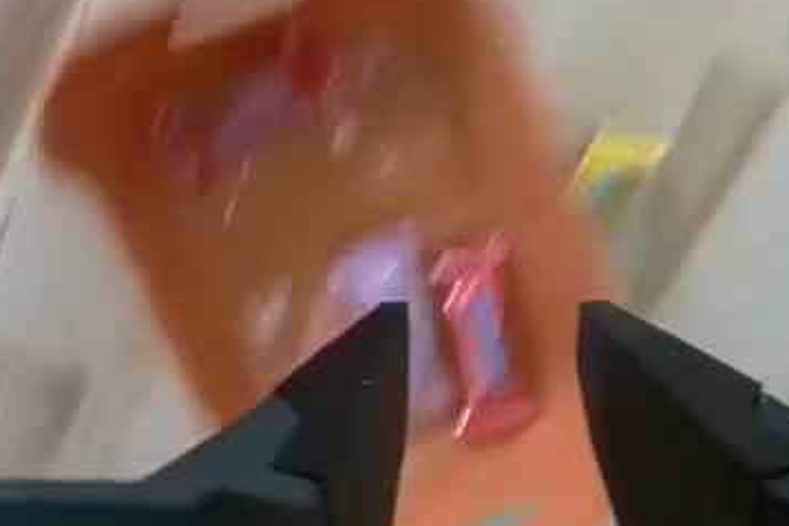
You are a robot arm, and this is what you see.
Operator: How far is the red candy near (474,334) beyond where the jaws currently end, along the gripper axis?
Robot: About 111 mm
